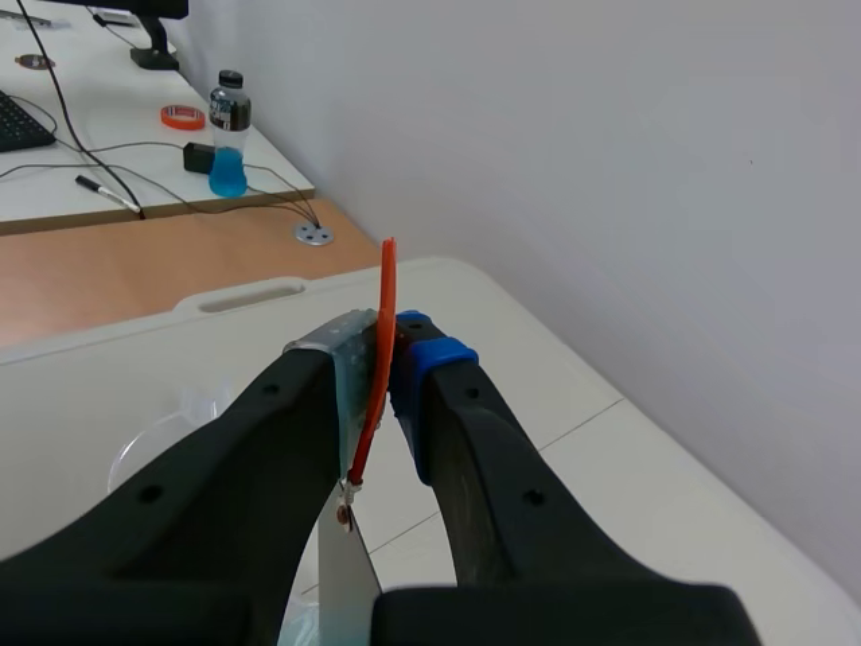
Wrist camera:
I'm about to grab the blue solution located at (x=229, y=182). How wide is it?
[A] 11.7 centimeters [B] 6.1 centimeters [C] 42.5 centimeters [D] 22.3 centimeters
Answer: [B] 6.1 centimeters
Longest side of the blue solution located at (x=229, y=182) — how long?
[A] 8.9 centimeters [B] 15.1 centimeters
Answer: [A] 8.9 centimeters
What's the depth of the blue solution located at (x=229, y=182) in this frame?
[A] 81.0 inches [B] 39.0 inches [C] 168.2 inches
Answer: [B] 39.0 inches
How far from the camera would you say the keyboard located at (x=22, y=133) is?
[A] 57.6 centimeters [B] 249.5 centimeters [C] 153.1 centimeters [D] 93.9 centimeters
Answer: [D] 93.9 centimeters
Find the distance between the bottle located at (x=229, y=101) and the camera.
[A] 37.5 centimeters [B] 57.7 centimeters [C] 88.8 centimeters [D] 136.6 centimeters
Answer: [C] 88.8 centimeters
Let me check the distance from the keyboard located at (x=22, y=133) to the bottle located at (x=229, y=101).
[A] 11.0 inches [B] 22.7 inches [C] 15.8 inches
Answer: [C] 15.8 inches
